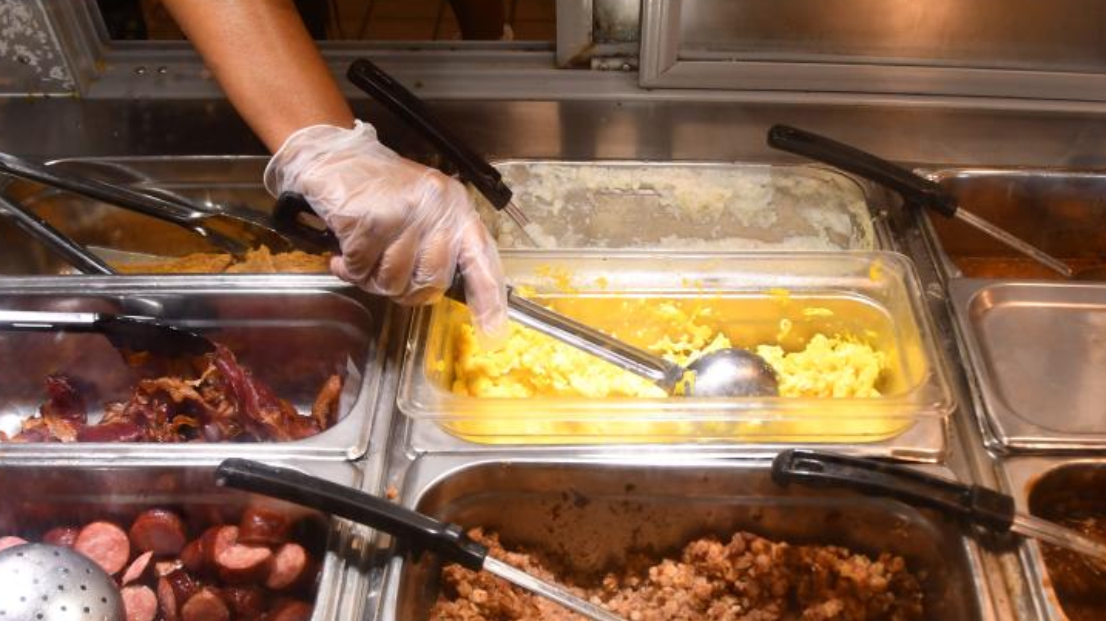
the clear plastic food tray at (741, 316) maximum length ... 31.7 centimetres.
d(the serving spoon at (482, 560), the clear plastic food tray at (741, 316)) ... 24.6 centimetres.
